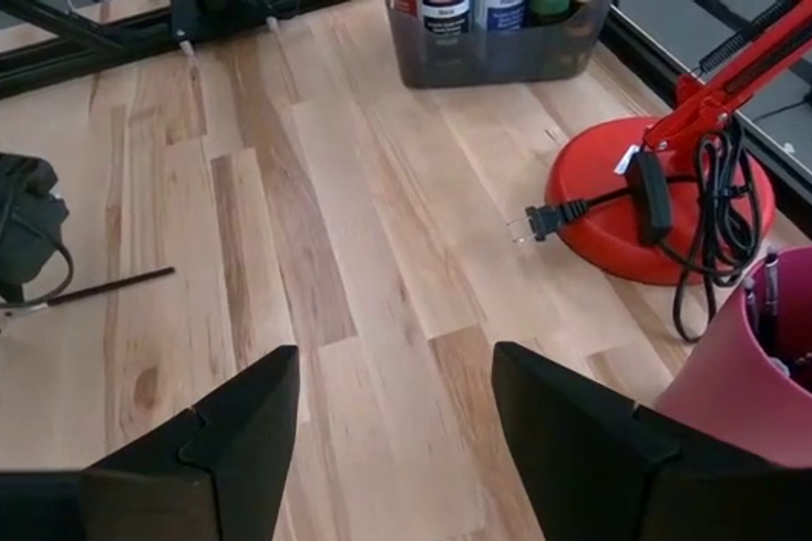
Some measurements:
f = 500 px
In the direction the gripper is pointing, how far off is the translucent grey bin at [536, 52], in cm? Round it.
about 39 cm
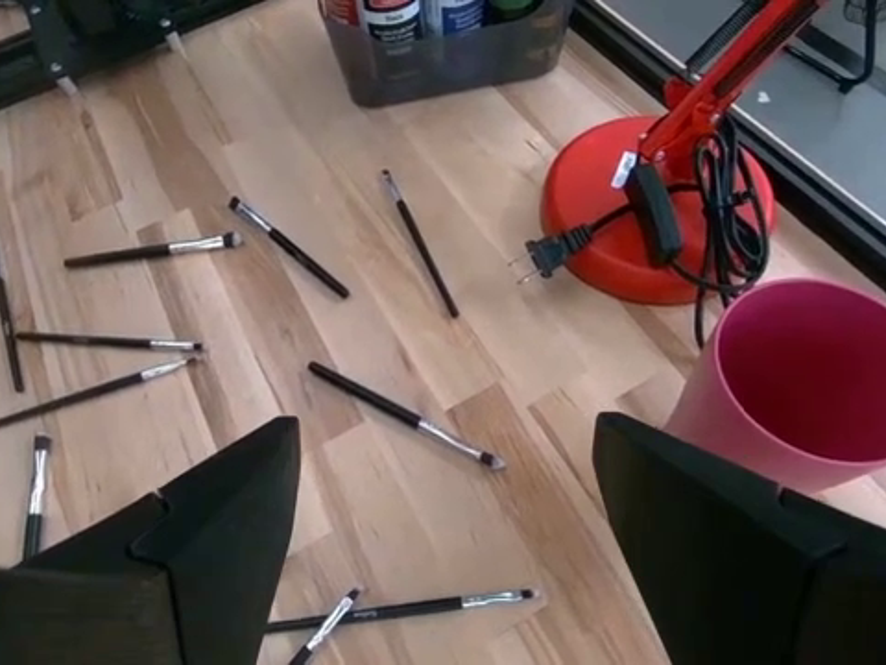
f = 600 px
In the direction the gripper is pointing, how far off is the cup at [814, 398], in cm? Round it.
about 14 cm
